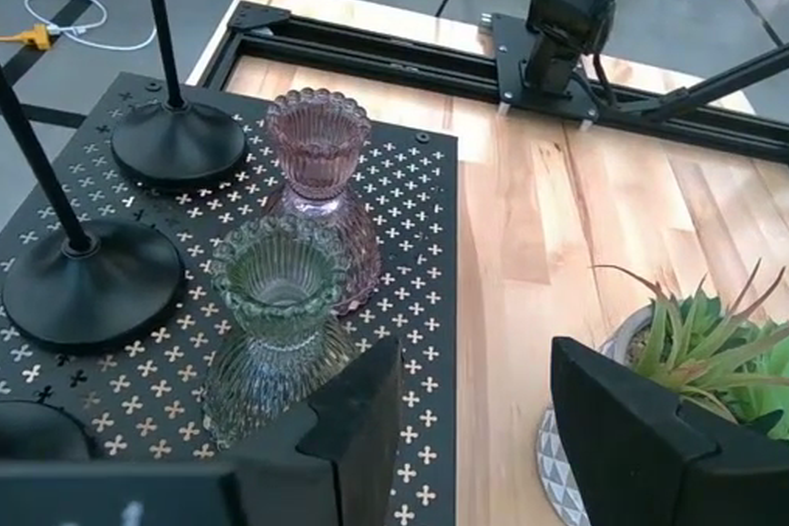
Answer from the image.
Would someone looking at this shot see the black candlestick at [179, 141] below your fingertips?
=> No.
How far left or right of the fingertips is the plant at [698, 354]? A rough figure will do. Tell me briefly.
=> Roughly 5 inches right.
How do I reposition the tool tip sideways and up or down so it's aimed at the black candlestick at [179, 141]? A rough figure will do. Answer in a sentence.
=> Move 6 inches left and 1 inch up to align with the black candlestick at [179, 141].
